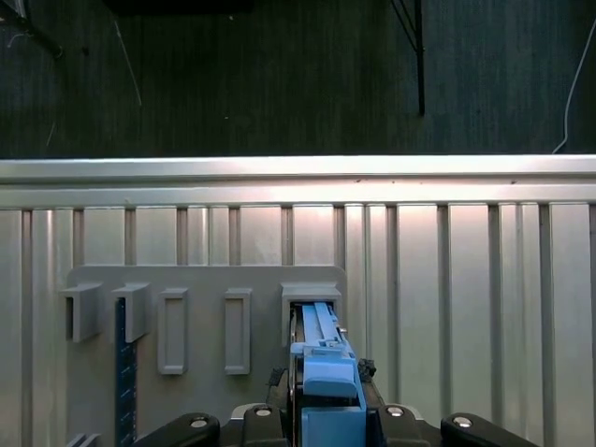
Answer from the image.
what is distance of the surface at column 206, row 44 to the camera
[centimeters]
About 111.5 cm from the camera.
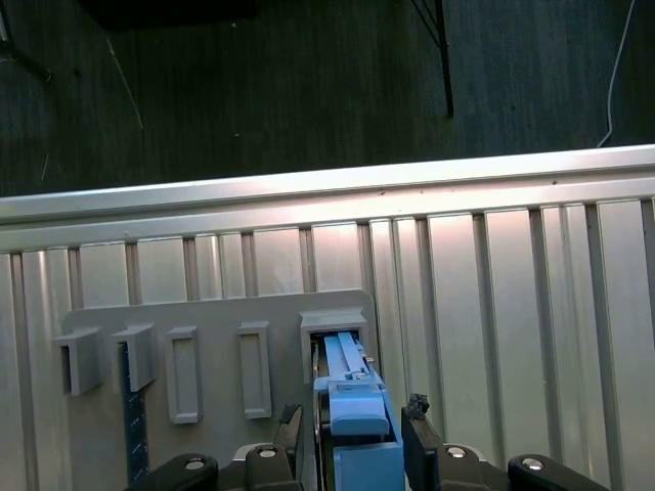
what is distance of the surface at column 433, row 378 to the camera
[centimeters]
About 27.4 cm from the camera.
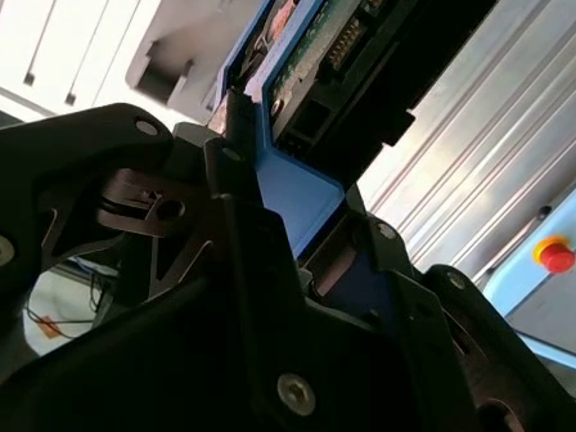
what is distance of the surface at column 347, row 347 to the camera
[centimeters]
About 8.8 cm from the camera.
